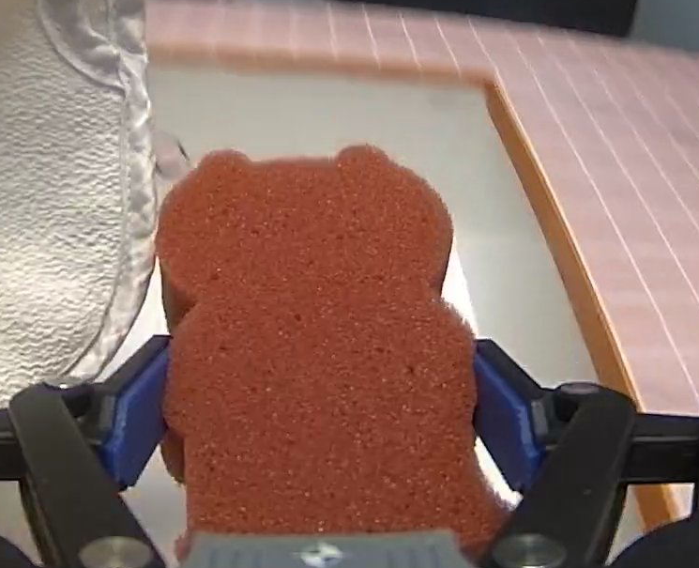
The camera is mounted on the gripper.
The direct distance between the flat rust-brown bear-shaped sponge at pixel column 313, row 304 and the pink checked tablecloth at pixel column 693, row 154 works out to 0.53 m.
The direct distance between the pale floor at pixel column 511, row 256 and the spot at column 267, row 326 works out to 0.21 m.
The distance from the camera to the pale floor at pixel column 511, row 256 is 0.33 m.
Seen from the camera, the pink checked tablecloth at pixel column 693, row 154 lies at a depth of 0.56 m.
